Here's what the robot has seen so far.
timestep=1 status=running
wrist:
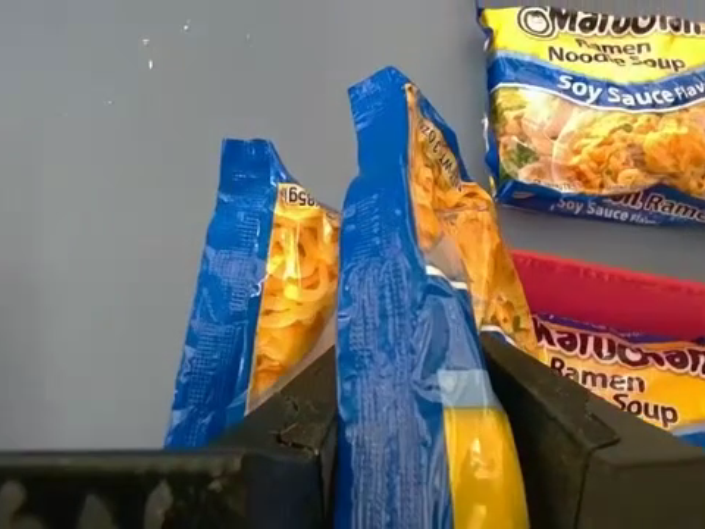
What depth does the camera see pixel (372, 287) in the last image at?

Around 8 cm

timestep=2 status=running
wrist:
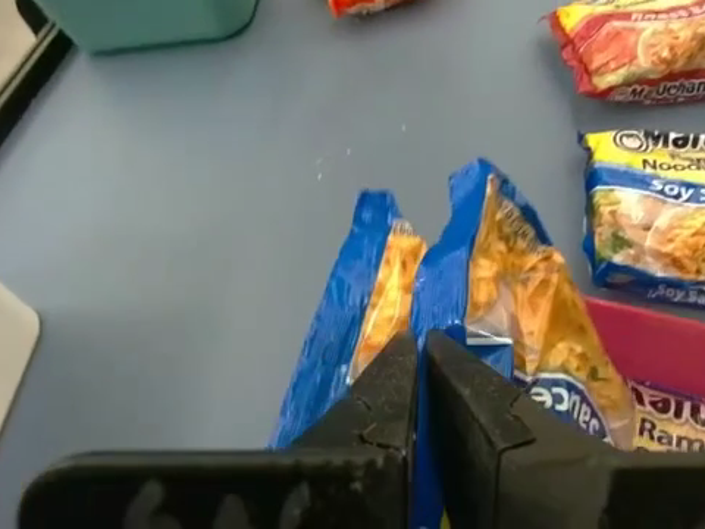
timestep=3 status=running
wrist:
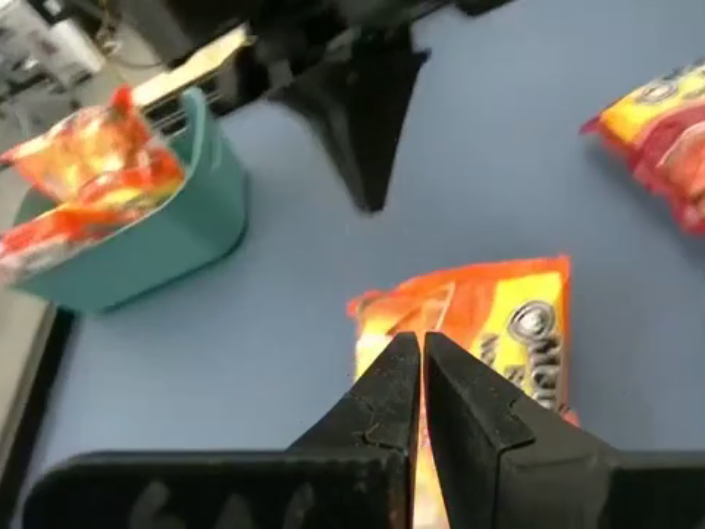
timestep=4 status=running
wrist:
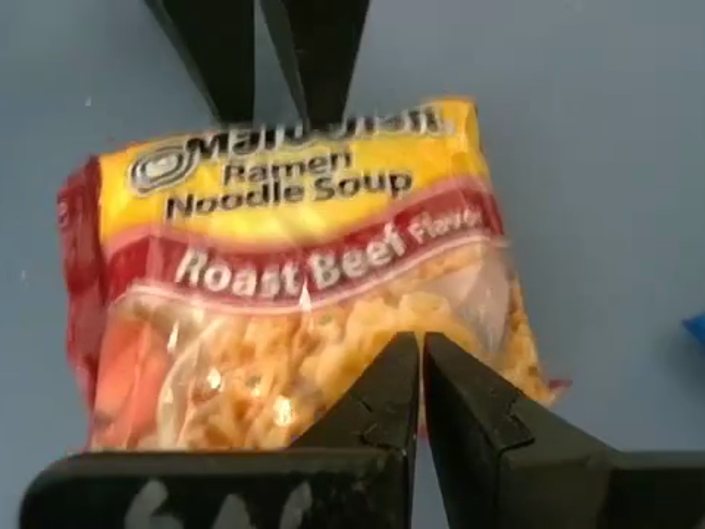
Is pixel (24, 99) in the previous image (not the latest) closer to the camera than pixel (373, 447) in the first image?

No

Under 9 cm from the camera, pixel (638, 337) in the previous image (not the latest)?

No

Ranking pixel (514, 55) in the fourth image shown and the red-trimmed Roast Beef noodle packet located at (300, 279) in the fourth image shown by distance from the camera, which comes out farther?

Pixel (514, 55) in the fourth image shown

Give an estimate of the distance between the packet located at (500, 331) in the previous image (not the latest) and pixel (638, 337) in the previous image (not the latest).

Around 7 cm

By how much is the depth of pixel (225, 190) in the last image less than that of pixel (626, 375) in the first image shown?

5 cm

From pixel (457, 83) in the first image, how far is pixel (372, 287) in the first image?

Around 20 cm

